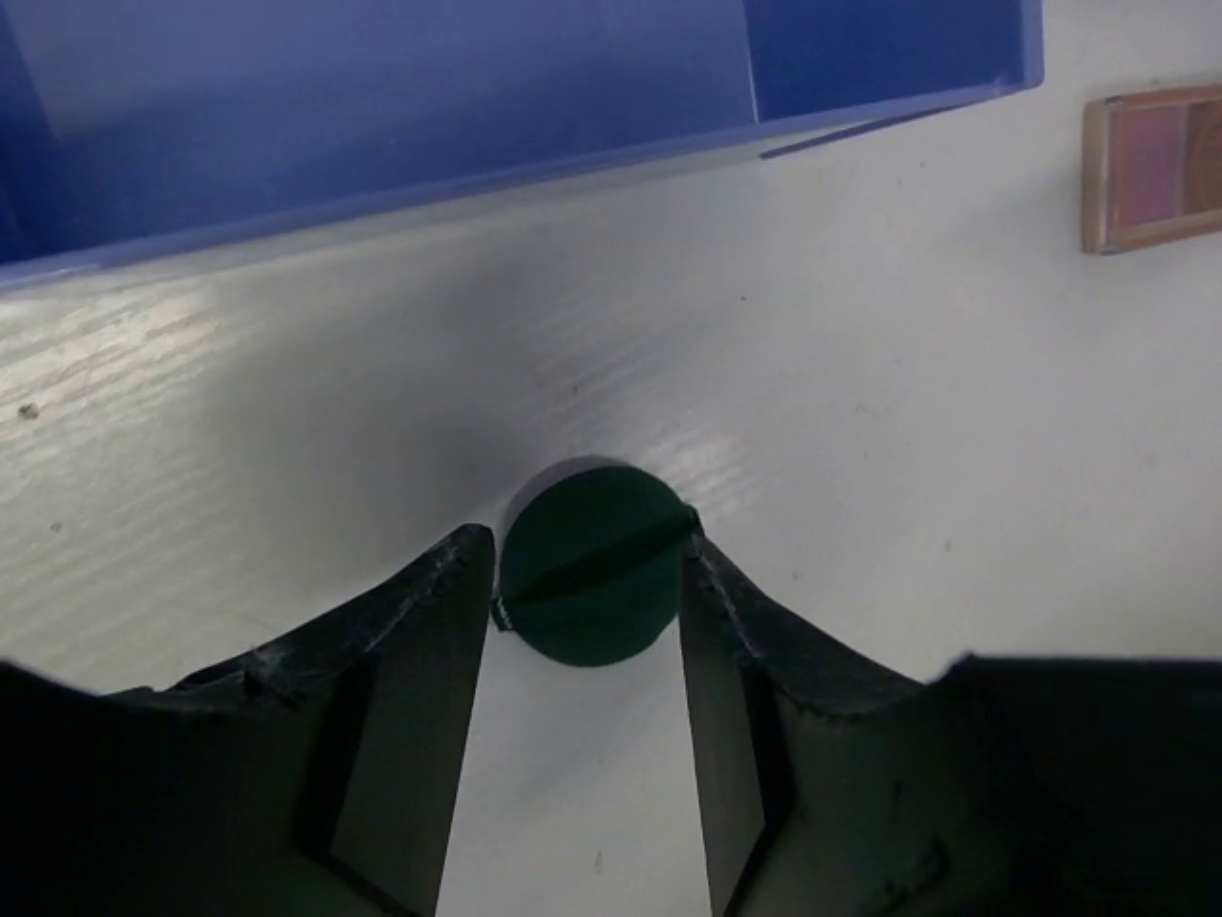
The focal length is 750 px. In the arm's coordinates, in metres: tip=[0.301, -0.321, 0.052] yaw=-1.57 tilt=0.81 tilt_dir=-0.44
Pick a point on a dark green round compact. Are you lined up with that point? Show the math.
Dark green round compact: pixel (592, 553)
Going straight down, the gripper lands at: (526, 512)
Gap right in the image ≈ 0.017 m
Gap up in the image ≈ -0.011 m
Image right, in the arm's axes = (cos(yaw), sin(yaw)) = (cos(-1.57), sin(-1.57)) = (0.001, -1.000)
Image up, in the arm's axes = (-sin(yaw), cos(yaw)) = (1.000, 0.001)
Move = gap right × image right + gap up × image up = 0.017 × (0.001, -1.000) + (-0.011) × (1.000, 0.001) = (-0.011, -0.017) m
New position = tip + move = (0.301, -0.321) + (-0.011, -0.017) = (0.290, -0.338) m
Distance to move = √((-0.011)² + (-0.017)²) = 0.02025 m
Lined up (within 0.02 m)? 0.02025 ≥ 0.02, so no
